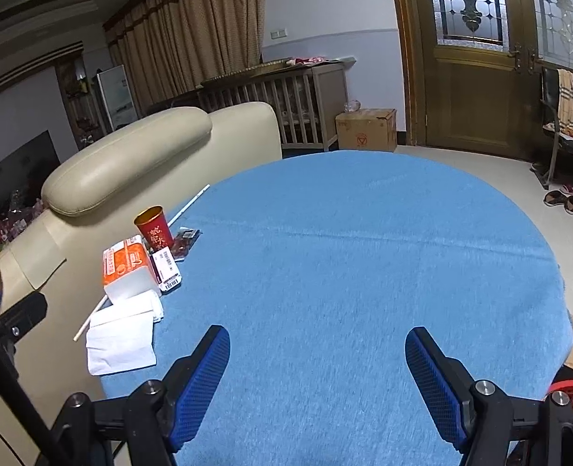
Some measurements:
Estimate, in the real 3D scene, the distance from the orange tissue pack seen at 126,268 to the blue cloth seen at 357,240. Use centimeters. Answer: 39cm.
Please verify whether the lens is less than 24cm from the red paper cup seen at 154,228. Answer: No.
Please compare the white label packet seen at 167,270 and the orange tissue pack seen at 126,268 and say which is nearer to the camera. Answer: The orange tissue pack.
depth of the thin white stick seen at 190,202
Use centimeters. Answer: 73cm.
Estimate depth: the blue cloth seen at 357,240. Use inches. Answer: 18in.
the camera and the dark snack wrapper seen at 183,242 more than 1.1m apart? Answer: No.
